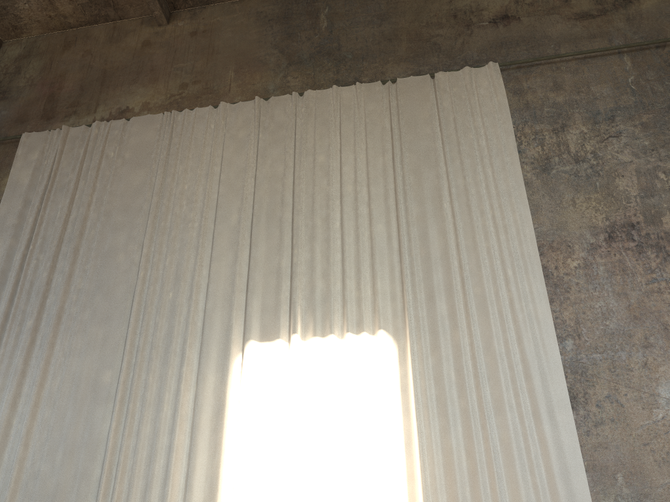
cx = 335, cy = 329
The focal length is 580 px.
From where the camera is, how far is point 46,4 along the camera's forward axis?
1054 cm

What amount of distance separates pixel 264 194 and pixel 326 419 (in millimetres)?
3435

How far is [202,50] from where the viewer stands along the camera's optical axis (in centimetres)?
1000

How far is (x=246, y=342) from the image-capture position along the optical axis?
22.7ft

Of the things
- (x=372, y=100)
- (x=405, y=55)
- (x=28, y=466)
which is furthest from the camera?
(x=405, y=55)

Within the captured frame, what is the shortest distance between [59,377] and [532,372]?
5671mm

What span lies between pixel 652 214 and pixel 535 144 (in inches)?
70.1

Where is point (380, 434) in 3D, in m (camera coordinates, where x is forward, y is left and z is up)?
(6.19, -0.49, -1.14)

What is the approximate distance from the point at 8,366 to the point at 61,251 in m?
1.80

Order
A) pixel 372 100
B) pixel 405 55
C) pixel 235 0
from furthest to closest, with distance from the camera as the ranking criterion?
1. pixel 235 0
2. pixel 405 55
3. pixel 372 100

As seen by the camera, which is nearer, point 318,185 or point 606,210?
point 606,210

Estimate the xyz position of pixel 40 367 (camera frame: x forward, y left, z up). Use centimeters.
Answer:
(724, 371, -49)

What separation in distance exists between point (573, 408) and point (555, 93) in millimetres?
4712

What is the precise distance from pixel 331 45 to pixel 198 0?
2949 mm

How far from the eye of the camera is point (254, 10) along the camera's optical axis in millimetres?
10281

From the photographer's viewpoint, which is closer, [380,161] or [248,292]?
[248,292]

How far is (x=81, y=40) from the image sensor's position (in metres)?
10.8

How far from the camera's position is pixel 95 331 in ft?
24.3

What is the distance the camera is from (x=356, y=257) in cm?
728

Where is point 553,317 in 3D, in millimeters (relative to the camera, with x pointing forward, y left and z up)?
(6617, -2511, 123)

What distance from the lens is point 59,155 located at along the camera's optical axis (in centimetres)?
905

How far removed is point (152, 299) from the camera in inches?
295

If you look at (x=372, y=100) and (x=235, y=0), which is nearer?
(x=372, y=100)
